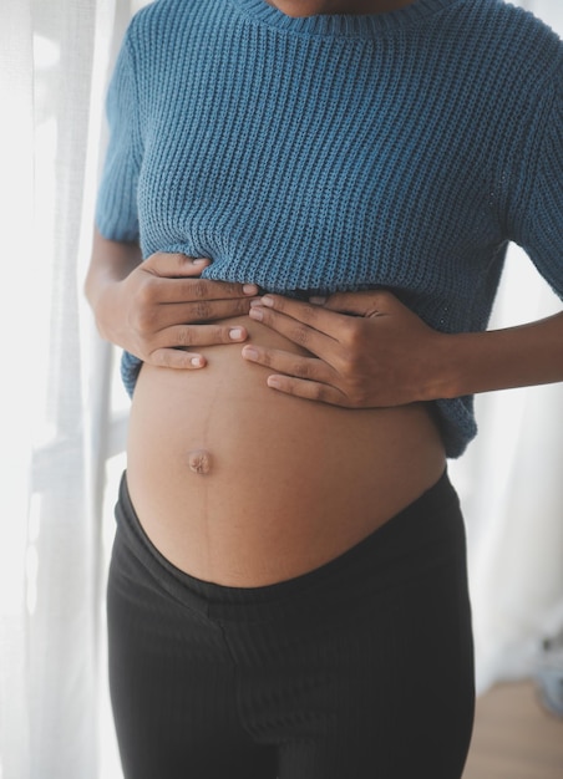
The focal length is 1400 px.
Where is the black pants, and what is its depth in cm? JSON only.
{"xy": [298, 660], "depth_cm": 133.4}
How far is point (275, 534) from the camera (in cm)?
133.1
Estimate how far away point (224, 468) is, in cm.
133.7
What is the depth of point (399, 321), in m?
1.348
